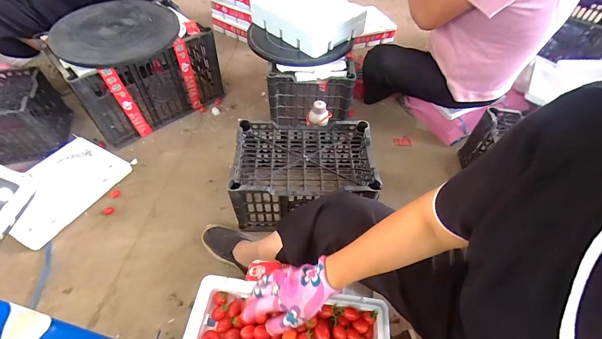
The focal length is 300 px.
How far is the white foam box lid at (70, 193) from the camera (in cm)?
95.1
